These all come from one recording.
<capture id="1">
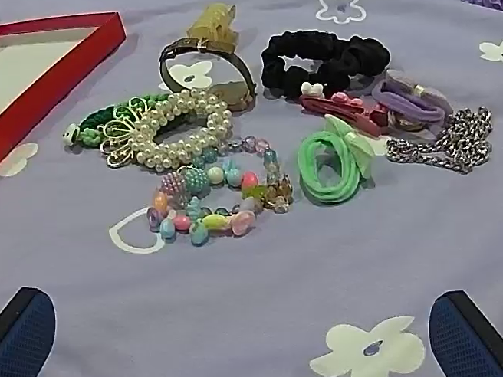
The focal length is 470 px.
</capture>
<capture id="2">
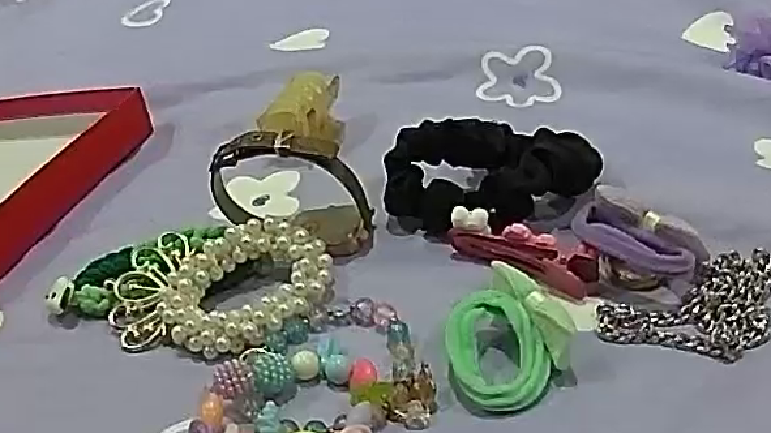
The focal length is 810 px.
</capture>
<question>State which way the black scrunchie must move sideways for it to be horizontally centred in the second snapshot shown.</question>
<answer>Left.</answer>
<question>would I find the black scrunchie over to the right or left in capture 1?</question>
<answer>Right.</answer>
